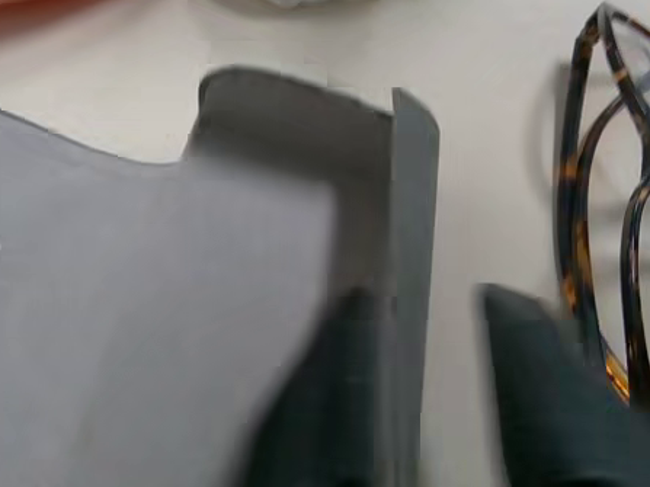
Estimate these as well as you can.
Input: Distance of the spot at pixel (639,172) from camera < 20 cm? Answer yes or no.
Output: yes
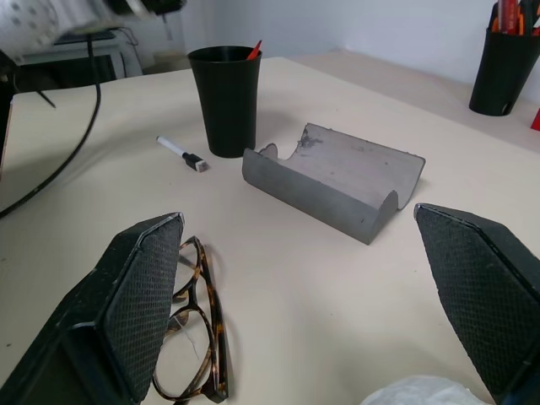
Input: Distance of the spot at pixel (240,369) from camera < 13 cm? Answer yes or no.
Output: no
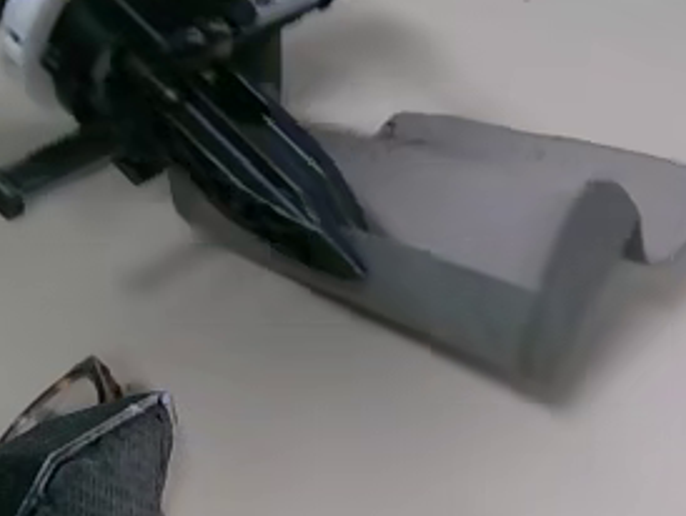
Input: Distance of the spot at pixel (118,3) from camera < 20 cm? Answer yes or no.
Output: no
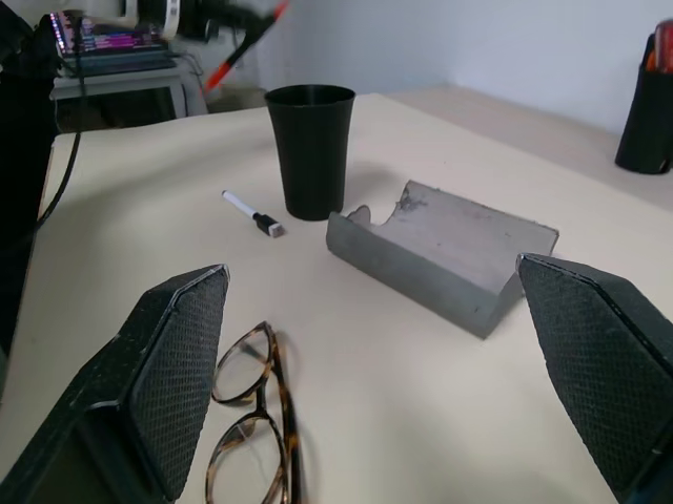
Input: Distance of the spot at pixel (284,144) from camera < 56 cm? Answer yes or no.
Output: yes
